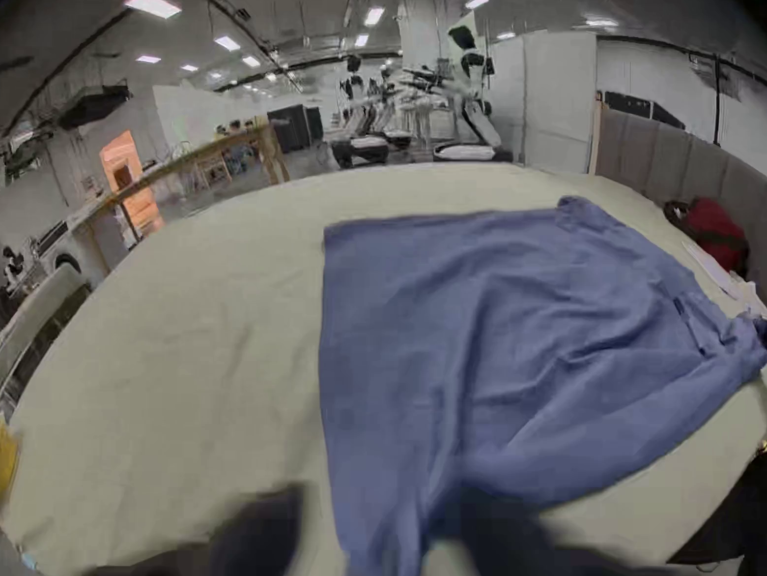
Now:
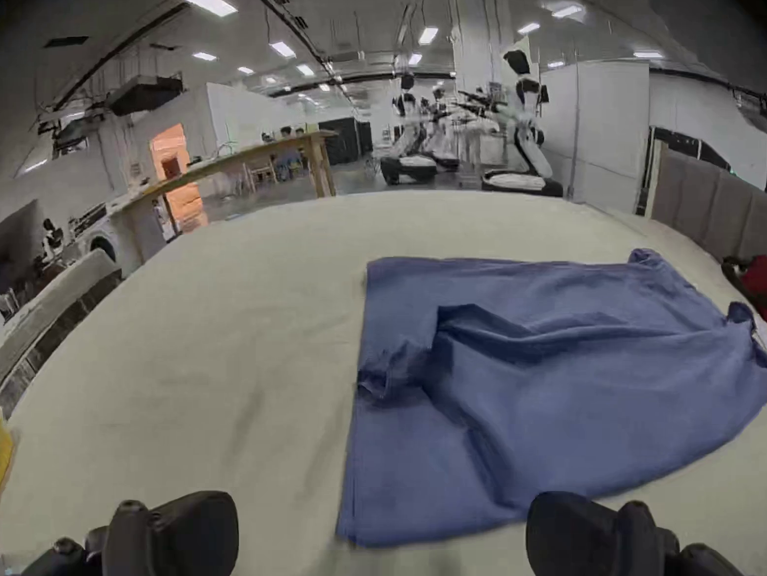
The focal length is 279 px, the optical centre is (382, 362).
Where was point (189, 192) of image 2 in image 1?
[144, 198]
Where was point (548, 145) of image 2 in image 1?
[497, 116]
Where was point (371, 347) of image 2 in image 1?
[337, 283]
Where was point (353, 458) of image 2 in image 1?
[332, 350]
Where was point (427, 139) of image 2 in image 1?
[377, 119]
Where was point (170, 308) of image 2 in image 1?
[159, 292]
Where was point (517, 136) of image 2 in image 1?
[465, 109]
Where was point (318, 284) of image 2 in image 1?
[289, 251]
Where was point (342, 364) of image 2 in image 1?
[316, 298]
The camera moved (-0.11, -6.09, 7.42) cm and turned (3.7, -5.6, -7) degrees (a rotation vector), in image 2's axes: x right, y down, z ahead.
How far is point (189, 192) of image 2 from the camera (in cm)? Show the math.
Same point in image 1: (144, 198)
Lens distortion: too large to triangulate
Depth by eye ≈ 480.9 cm
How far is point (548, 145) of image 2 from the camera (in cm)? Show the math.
Same point in image 1: (497, 116)
Lens distortion: too large to triangulate
Depth by eye ≈ 244.4 cm
